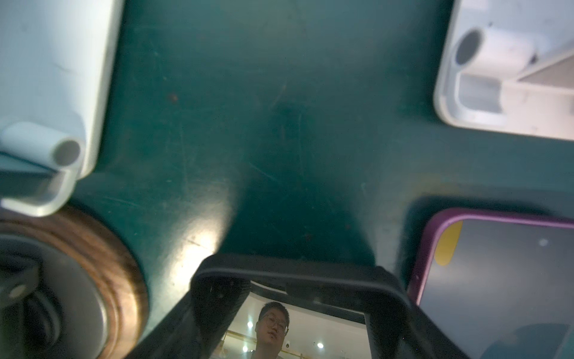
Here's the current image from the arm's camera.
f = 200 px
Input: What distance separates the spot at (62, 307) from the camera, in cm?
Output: around 9 cm
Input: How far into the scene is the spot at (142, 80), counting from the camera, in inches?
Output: around 3 in
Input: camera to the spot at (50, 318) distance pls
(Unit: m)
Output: around 0.09 m
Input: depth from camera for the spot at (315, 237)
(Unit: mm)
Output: around 92 mm
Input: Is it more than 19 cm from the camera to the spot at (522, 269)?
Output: no
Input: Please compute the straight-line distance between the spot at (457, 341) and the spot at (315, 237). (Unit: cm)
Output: around 9 cm
